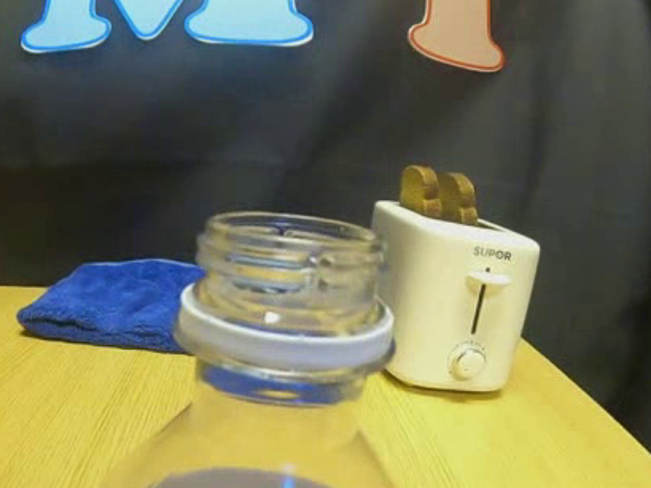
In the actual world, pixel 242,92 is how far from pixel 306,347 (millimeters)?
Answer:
526 millimetres
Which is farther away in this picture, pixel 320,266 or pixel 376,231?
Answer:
Pixel 376,231
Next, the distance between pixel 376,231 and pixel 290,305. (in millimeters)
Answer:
461 millimetres
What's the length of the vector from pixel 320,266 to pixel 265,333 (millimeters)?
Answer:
14 millimetres
